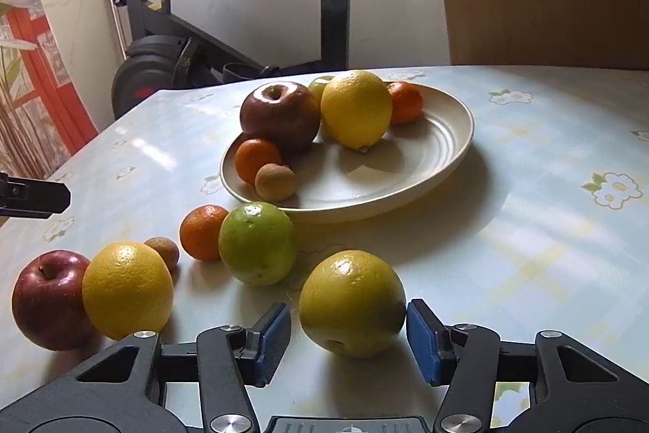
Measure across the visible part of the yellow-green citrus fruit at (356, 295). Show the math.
Physical size ≈ 4.0 cm
Endpoints: (332, 353), (374, 254)
Size in pixels = sqrt((374 - 332)^2 + (353 - 254)^2) = 108 px
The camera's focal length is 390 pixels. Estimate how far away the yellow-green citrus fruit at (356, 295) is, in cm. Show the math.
Depth = focal length * physical size / size in pixels = 390 * 4.0 / 108 = 14.4 cm
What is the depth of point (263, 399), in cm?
16.5
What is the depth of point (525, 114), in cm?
31.6
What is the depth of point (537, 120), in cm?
30.6
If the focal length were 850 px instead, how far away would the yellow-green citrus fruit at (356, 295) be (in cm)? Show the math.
Depth = focal length * physical size / size in pixels = 850 * 4.0 / 108 = 31.5 cm
